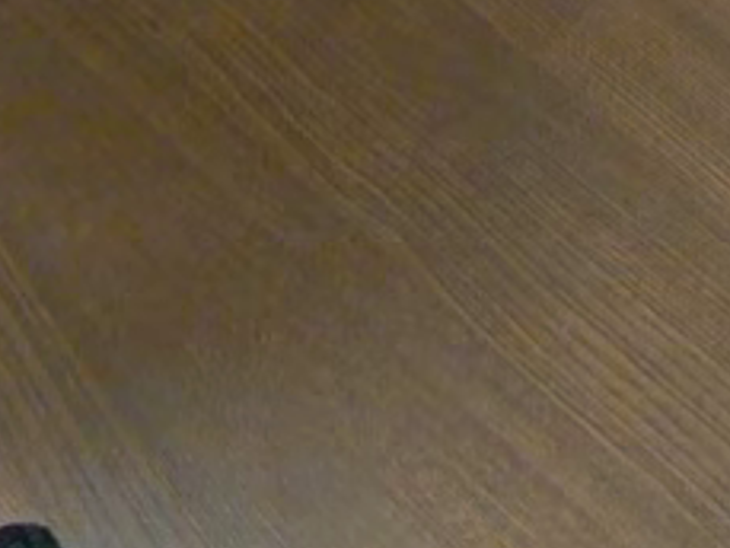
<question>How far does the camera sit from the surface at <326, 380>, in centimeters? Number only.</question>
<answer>44.2</answer>
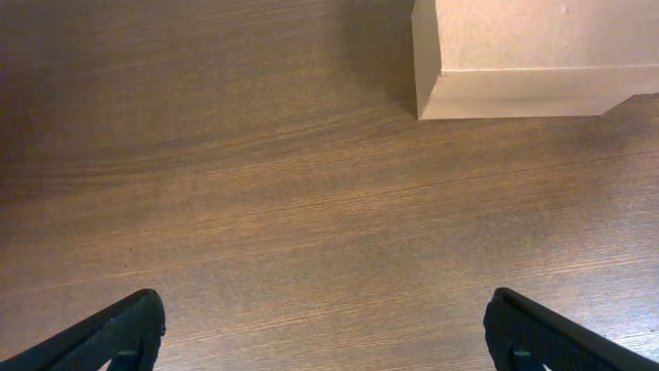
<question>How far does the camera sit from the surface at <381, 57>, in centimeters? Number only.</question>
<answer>38.4</answer>
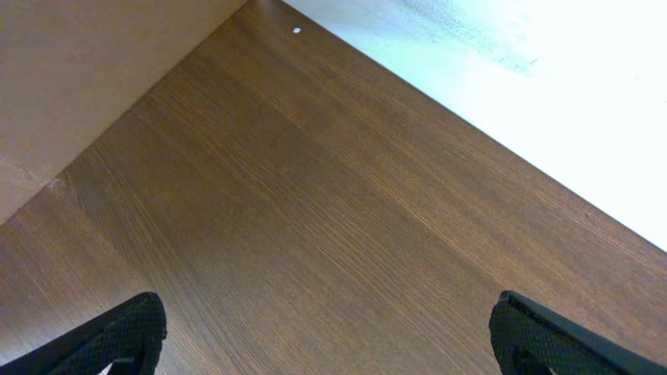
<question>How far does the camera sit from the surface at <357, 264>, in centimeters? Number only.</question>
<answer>40.7</answer>
